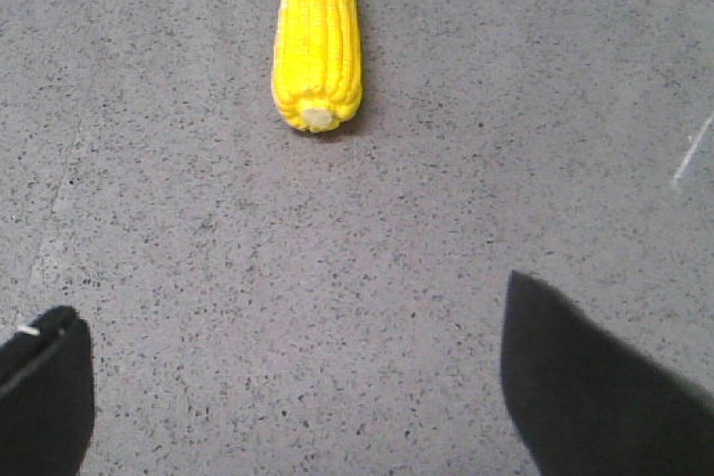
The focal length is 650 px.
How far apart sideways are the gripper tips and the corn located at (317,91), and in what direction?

1.1 centimetres to the right

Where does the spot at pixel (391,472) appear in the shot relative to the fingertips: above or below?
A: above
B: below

B

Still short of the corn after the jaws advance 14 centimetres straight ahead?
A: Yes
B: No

A

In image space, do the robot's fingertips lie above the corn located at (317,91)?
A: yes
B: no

B

